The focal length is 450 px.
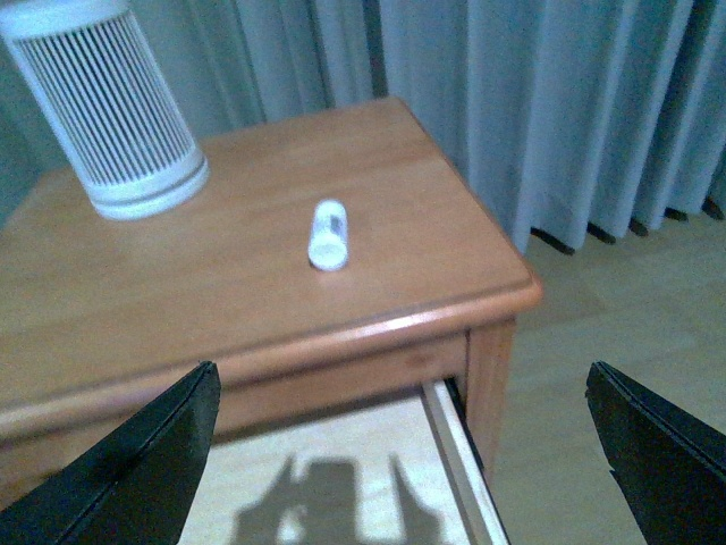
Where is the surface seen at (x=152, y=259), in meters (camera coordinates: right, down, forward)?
(-0.191, -0.017, 0.409)

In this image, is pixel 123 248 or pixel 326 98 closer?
pixel 123 248

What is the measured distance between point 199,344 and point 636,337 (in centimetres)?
85.2

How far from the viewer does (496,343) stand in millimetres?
358

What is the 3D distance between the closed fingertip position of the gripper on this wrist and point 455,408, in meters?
0.30

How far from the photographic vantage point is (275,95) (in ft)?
2.45

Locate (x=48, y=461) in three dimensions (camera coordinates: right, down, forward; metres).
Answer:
(-0.244, 0.142, 0.347)

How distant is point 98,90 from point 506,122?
69.6 cm

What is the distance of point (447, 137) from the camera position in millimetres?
853

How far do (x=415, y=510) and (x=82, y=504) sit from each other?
13.83 inches

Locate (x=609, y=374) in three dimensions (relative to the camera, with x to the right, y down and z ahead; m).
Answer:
(0.052, 0.020, 0.094)

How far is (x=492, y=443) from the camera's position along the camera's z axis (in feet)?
1.51

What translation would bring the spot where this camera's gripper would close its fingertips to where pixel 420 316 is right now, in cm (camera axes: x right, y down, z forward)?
(3.1, 0.4, 21.0)

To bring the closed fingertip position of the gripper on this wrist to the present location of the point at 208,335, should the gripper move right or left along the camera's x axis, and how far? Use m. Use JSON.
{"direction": "left", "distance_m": 0.118}

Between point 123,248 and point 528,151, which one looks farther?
point 528,151

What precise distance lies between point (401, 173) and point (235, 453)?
316mm

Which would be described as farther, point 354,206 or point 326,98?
point 326,98

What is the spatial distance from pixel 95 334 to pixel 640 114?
951 millimetres

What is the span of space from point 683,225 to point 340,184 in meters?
1.02

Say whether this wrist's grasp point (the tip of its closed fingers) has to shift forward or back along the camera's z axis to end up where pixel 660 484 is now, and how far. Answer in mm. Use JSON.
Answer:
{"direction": "back", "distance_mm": 21}

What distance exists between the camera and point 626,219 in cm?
101.4

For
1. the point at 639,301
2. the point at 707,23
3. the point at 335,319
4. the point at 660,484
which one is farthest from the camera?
the point at 639,301

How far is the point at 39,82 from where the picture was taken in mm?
389

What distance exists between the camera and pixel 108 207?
0.47 metres

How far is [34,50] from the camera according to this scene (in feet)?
1.23

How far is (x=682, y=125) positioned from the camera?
86.4cm

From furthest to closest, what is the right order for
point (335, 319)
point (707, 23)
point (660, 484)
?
point (707, 23) → point (335, 319) → point (660, 484)
